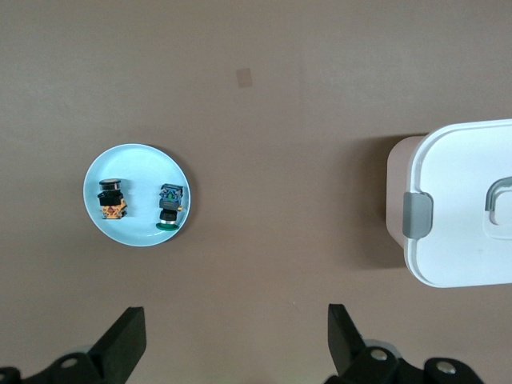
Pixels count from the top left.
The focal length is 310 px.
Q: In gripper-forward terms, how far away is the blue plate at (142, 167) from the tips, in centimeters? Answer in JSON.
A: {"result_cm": 39.1}
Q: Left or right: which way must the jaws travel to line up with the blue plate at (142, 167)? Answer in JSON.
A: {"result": "left"}
